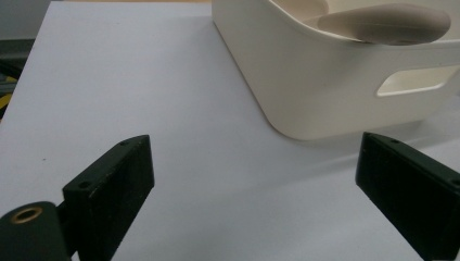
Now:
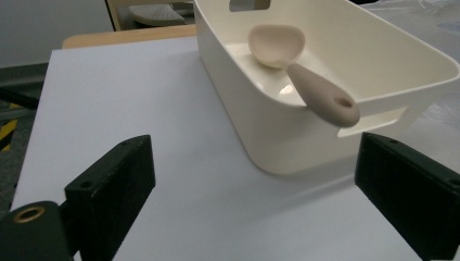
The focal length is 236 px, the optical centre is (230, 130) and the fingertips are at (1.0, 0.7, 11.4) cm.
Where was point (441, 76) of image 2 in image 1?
out of view
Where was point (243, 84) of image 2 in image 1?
[274, 24]
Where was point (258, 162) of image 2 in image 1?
[279, 127]
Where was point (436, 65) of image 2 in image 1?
out of view
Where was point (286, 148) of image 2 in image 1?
[321, 102]
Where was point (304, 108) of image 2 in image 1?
[355, 43]
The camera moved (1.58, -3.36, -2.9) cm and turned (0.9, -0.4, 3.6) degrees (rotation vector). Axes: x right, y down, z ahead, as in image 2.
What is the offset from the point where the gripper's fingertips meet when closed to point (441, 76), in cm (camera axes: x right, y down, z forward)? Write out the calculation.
Match in image 1: out of view, so can't triangulate
Depth ≈ 21.9 cm
Right of the camera = (x − centre x) × depth / focal length = (441 − 230) × 21.9 / 236 = 19.6 cm
Down from the camera = (y − centre y) × depth / focal length = (76 − 130) × 21.9 / 236 = -5.0 cm
Offset = (right, down, depth) − fingertips = (19.6, -5.0, 21.9) − (1.0, 0.7, 11.4) = (18.6, -5.7, 10.5) cm
Between the fingers? no
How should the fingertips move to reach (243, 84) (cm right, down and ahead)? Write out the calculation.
Match in image 1: (274, 24)
Lens distortion: small
With the camera's turn undone = (274, 24) rotated by (-0.9, 0.4, -3.6) degrees = (269, 26)
Parallax in y = 26 − 84 = -58 px
Pixels from centre = 26 − 130 = -104 px
Depth = (focal length × move down − pixels from centre × move ahead) / parallax = (236 × (-3.36) − (-104) × (-2.9)) / (-58) = (-792.96 − 301.6) / (-58) = -1094.56 / (-58) = 18.9 cm
Right of the camera = (x − centre x) × depth / focal length = (243 − 230) × 18.9 / 236 = 1.0 cm
Down from the camera = (y − centre y) × depth / focal length = (84 − 130) × 18.9 / 236 = -3.7 cm
Offset = (right, down, depth) − fingertips = (1.0, -3.7, 18.9) − (1.0, 0.7, 11.4) = (0.0, -4.4, 7.5) cm
Between the fingers? no
